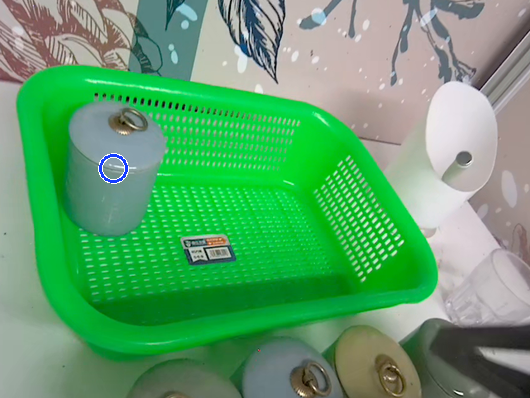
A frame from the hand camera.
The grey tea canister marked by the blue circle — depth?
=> 344 millimeters
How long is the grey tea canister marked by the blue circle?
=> 113 millimeters
